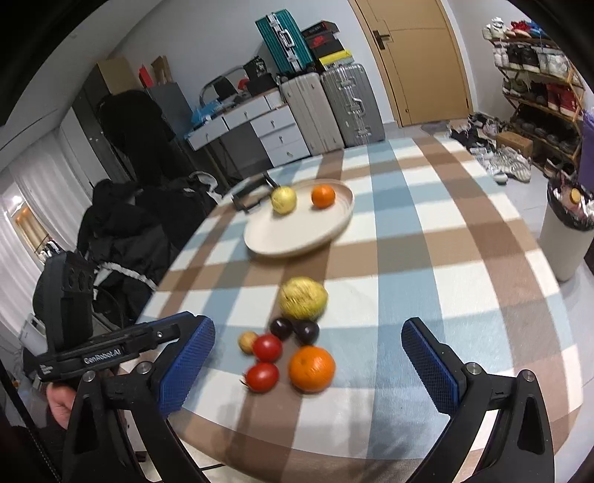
(1) how far away is the spot at (261, 274) from the spot at (361, 326)
(Unit: centimetres) Leave out the unit.
Solution: 18.9
(2) Can you tell if the spot at (261, 274) is more than 60 cm away from the camera?
Solution: No.
(3) Checking: how far is the spot at (181, 96) from the spot at (466, 109) in centimetres? Leave out the unit.
Solution: 360.3
